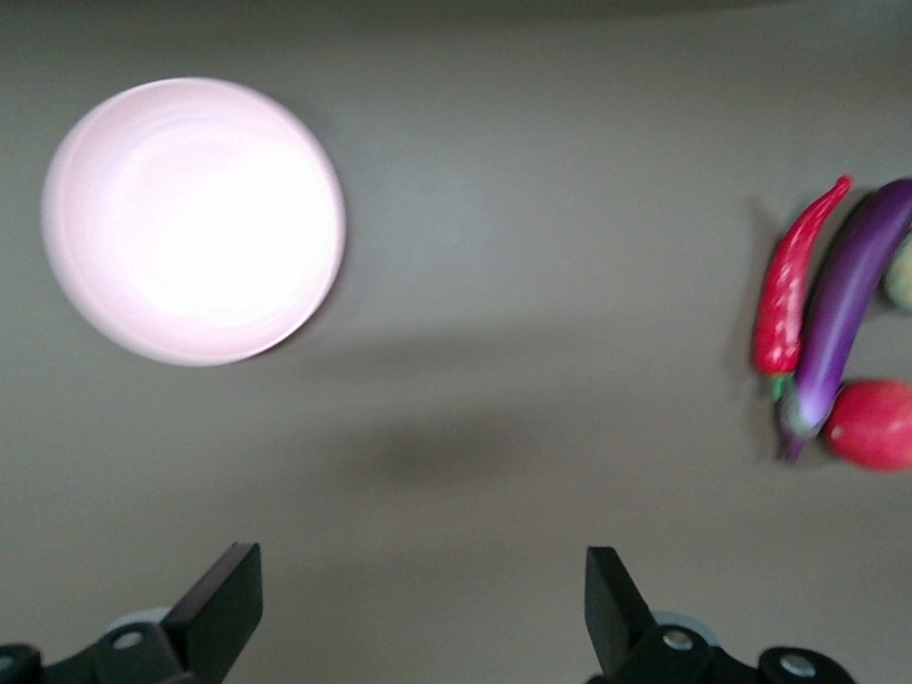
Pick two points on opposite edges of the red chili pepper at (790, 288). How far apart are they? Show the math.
Physical span ≈ 14.4 cm
Opposite edges: (765, 372), (818, 199)
Span in the image = sqrt((818 - 765)^2 + (372 - 199)^2) = 181 px
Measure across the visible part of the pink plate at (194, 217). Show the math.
Physical span ≈ 20.0 cm
Opposite edges: (193, 79), (193, 364)
Span in the image = 364 - 79 = 285 px
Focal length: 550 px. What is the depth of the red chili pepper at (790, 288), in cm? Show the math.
Depth = focal length * physical span / span in the image = 550 * 14.4 / 181 = 43.8 cm
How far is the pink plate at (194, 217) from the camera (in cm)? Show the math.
Depth = focal length * physical span / span in the image = 550 * 20.0 / 285 = 38.6 cm
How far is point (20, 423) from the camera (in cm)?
41.6
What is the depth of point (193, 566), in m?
0.44
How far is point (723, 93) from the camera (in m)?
0.44
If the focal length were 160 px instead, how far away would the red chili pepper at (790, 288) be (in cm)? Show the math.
Depth = focal length * physical span / span in the image = 160 * 14.4 / 181 = 12.7 cm
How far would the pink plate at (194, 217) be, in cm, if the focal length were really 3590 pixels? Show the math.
Depth = focal length * physical span / span in the image = 3590 * 20.0 / 285 = 251.9 cm
